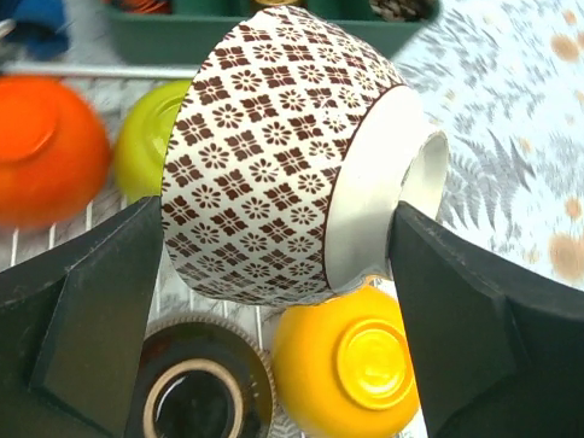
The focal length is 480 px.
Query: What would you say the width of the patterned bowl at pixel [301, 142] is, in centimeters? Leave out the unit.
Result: 6.9
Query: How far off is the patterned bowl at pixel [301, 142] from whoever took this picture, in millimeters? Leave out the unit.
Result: 130
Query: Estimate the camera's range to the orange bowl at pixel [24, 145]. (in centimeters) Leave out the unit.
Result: 28.4
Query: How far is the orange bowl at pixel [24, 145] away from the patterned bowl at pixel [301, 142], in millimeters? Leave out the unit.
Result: 222
